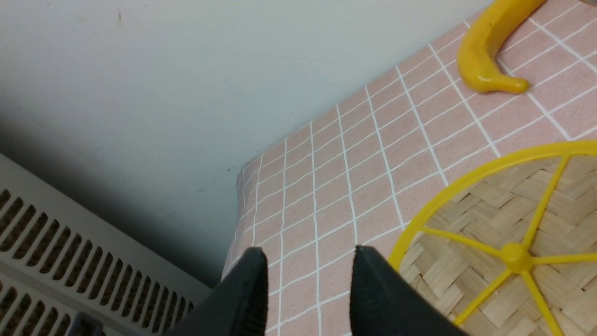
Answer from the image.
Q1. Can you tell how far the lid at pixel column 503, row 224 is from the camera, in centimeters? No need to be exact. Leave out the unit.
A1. 28

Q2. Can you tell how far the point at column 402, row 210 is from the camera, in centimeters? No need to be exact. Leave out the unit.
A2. 37

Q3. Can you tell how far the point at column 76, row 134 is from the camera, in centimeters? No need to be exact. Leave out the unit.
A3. 62

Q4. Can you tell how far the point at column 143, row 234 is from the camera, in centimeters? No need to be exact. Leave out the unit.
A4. 77

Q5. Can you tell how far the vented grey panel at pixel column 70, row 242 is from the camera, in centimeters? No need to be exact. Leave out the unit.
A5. 59

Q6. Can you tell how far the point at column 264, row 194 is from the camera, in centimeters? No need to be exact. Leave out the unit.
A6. 55

